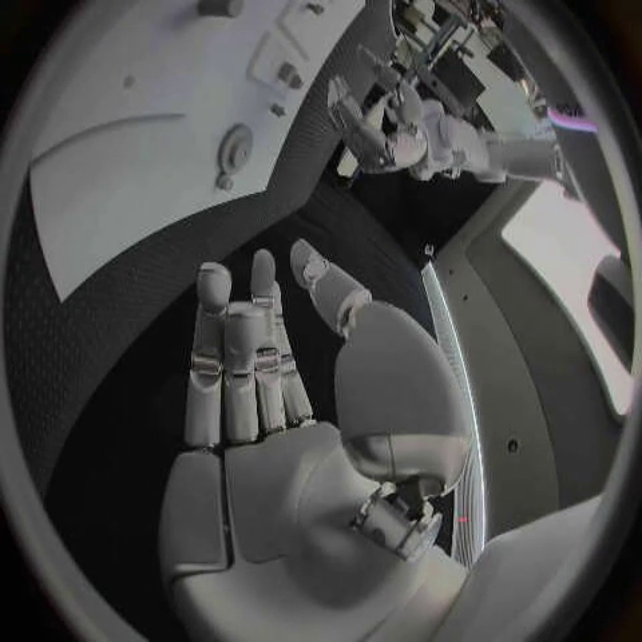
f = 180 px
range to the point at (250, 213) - 0.4 m
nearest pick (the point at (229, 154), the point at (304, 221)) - The point at (229, 154)
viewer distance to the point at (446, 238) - 2.5 m
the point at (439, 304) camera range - 2.2 m
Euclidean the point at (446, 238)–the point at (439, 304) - 1.1 m
